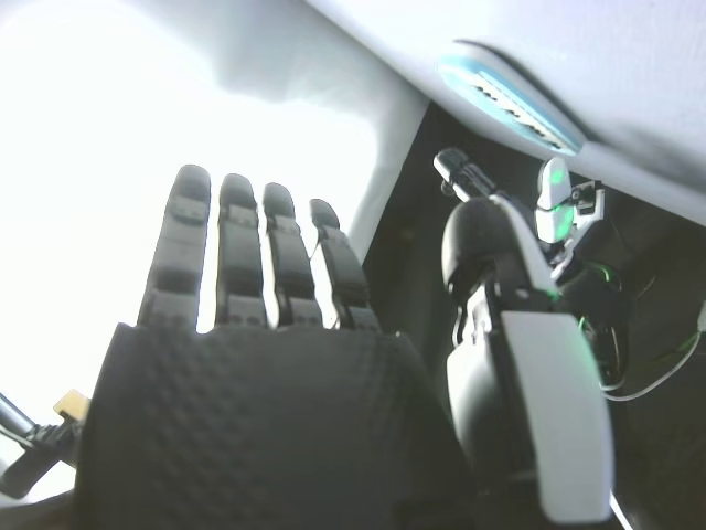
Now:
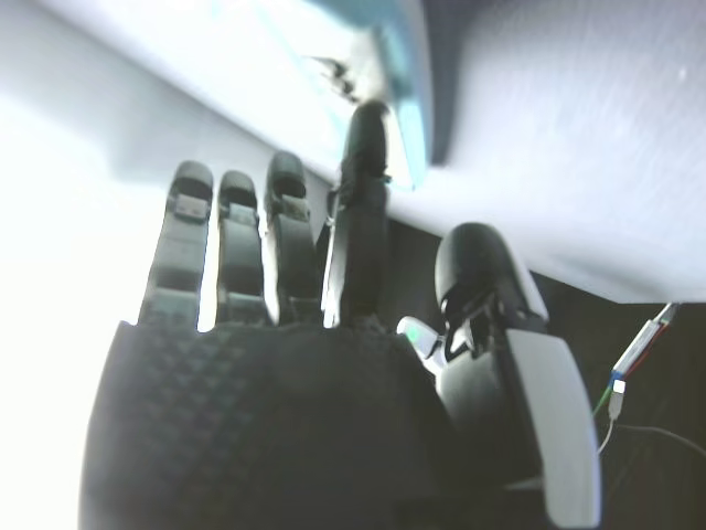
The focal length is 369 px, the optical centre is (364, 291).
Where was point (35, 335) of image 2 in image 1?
[158, 231]
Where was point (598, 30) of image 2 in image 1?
out of view
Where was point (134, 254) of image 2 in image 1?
[237, 163]
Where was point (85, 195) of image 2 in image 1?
[196, 104]
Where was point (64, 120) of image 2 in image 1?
[177, 28]
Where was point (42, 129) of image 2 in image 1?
[159, 38]
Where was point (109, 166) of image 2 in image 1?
[216, 75]
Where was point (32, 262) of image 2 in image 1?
[154, 165]
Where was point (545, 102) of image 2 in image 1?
out of view
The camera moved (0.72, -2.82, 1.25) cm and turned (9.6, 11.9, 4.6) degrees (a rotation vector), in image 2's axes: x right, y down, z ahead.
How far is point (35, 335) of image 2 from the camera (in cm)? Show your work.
Match in image 1: (158, 231)
Lens distortion: too large to triangulate
Estimated depth ≈ 42.4 cm
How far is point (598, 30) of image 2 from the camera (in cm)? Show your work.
Match in image 1: out of view, so can't triangulate
Estimated depth ≈ 9.3 cm
